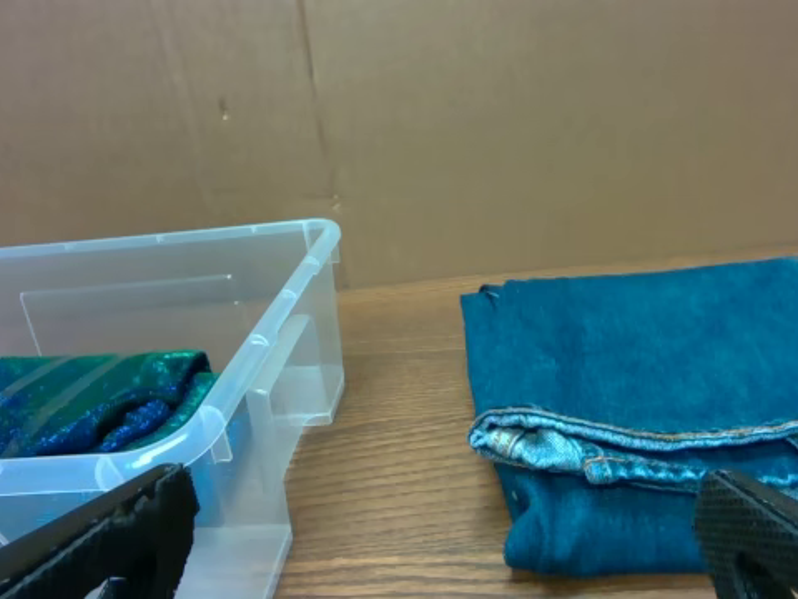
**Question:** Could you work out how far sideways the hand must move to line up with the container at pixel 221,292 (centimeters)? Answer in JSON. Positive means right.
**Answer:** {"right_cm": -18.8}

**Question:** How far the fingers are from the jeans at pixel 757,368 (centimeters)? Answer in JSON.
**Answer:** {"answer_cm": 30.8}

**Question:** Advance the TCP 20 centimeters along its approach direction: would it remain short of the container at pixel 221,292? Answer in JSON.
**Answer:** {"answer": true}

